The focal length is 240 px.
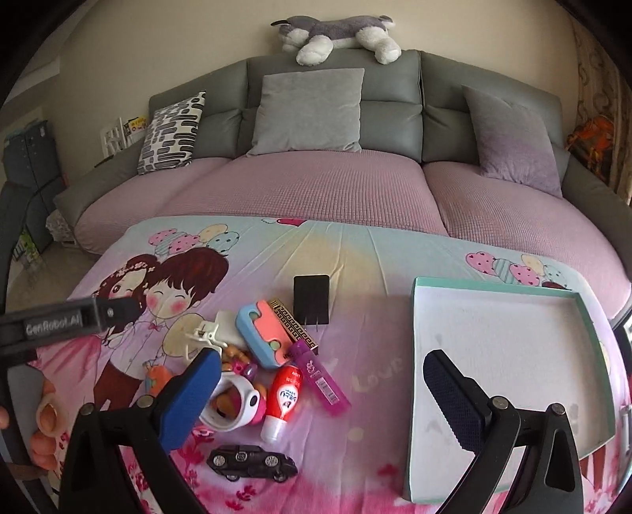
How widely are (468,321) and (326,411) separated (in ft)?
0.620

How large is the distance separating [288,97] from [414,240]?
729 millimetres

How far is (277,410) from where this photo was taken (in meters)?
0.187

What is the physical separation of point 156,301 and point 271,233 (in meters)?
0.219

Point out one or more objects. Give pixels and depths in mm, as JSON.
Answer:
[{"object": "black toy car", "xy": [253, 463], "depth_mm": 142}, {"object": "empty tray", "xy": [494, 340], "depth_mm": 221}]

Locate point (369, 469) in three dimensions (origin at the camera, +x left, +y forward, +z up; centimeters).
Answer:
(-4.2, 15.6, -15.9)

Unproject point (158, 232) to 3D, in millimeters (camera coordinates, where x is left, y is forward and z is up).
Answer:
(349, 434, 101)

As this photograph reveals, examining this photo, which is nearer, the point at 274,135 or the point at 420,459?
the point at 420,459

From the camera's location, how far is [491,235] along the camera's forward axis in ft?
1.336

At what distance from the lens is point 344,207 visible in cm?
47.0

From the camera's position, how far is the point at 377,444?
0.172 metres

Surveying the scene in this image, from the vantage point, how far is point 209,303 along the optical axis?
294mm

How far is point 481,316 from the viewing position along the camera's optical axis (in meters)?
0.246

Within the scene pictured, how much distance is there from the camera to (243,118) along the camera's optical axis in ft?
2.934

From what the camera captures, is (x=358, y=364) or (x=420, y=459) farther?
(x=358, y=364)

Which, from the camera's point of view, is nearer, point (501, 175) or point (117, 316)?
point (117, 316)

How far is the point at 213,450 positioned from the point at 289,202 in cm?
45.8

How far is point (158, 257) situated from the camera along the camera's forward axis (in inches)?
14.45
